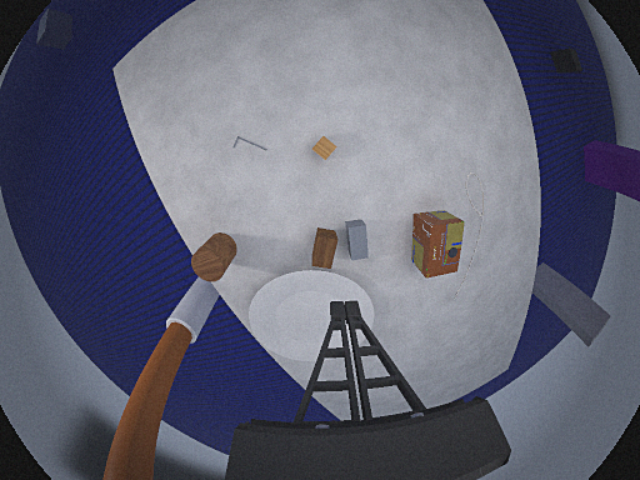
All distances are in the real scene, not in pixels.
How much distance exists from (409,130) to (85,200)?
2.093 m

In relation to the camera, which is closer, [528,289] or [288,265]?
[288,265]

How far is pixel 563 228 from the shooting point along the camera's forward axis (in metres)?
1.293

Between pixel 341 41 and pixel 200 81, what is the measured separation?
0.804 ft

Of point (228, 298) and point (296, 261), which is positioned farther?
point (228, 298)

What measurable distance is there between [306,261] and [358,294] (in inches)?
4.72

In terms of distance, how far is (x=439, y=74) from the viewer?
11.12 inches

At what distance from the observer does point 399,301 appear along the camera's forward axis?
0.460 meters

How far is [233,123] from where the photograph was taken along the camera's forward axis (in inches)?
12.24

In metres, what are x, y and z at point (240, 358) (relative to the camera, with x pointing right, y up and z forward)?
(-0.665, -0.989, 1.615)

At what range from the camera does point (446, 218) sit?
13.45 inches

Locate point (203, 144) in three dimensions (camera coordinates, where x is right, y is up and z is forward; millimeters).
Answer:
(-198, 162, 320)

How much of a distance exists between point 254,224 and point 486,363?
0.983 m

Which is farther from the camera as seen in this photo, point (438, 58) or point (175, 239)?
point (175, 239)

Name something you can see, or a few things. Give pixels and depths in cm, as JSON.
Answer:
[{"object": "block", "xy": [356, 239], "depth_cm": 36.2}, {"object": "cube", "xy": [324, 148], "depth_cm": 31.1}, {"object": "cylinder", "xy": [214, 256], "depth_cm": 31.8}, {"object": "plate", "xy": [304, 313], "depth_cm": 45.4}, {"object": "box", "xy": [436, 243], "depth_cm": 33.0}]

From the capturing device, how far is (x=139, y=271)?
1274mm

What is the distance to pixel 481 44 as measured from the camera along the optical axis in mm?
244

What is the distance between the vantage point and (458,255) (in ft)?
1.122
